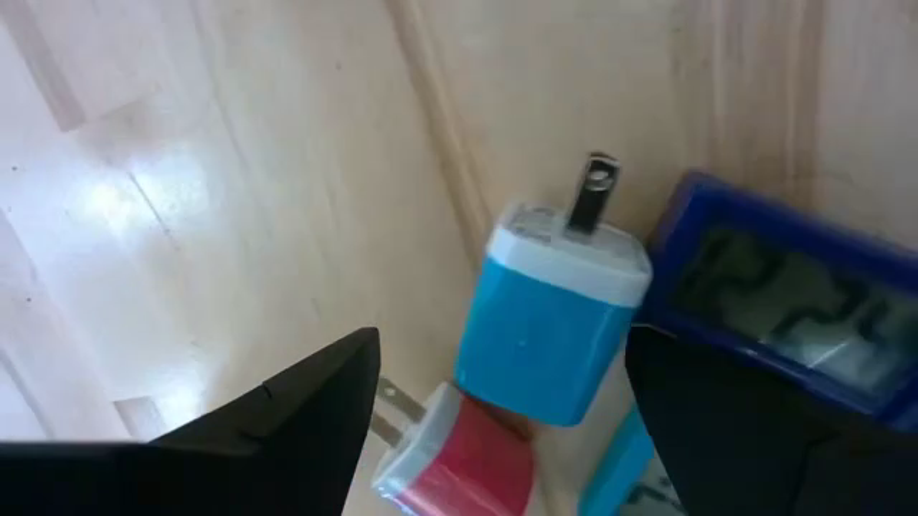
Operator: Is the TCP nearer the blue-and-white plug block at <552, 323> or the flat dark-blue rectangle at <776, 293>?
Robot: The blue-and-white plug block
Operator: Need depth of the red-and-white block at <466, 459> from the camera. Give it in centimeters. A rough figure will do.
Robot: 12 cm
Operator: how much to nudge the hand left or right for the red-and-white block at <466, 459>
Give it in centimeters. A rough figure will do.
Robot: 1 cm left
